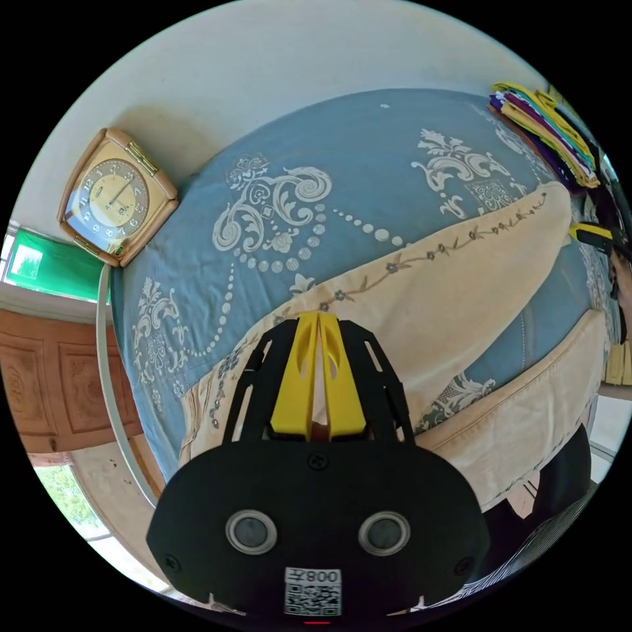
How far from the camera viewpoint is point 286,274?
266 mm

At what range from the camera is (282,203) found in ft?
0.916

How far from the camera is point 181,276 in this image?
1.072 ft

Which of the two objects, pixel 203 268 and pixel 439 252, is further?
pixel 203 268

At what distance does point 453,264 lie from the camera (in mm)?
208

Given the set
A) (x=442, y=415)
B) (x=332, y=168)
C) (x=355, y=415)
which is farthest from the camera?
(x=332, y=168)

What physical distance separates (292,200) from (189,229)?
25.8 centimetres

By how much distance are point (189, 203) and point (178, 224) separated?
0.062 meters

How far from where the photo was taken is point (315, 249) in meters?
0.259

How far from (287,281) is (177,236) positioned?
0.341 metres

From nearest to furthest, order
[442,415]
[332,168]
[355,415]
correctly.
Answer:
[355,415] → [442,415] → [332,168]

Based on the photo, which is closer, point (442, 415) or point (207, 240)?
point (442, 415)

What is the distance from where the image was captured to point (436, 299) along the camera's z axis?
0.206 metres

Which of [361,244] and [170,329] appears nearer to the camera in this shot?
[361,244]

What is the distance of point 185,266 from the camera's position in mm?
326

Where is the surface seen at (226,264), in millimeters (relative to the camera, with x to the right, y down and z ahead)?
(-161, -99, 296)

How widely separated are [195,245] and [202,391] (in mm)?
292

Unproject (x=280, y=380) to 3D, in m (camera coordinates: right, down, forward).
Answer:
(-0.016, 0.026, 0.078)

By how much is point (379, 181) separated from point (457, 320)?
24.3 centimetres

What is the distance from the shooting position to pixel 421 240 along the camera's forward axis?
219 mm

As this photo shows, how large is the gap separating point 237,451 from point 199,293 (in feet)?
1.121

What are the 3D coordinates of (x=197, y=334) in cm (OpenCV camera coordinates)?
(-22.2, 2.4, 30.0)

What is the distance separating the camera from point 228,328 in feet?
0.929
